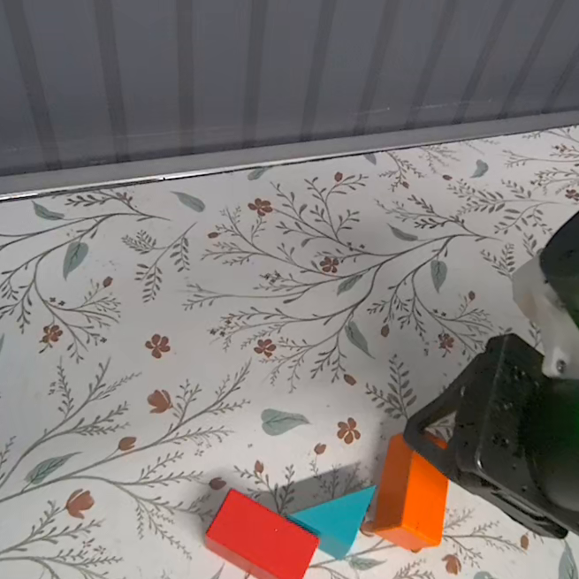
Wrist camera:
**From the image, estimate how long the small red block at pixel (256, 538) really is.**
5.8 centimeters

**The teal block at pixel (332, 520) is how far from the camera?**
34.0 centimeters

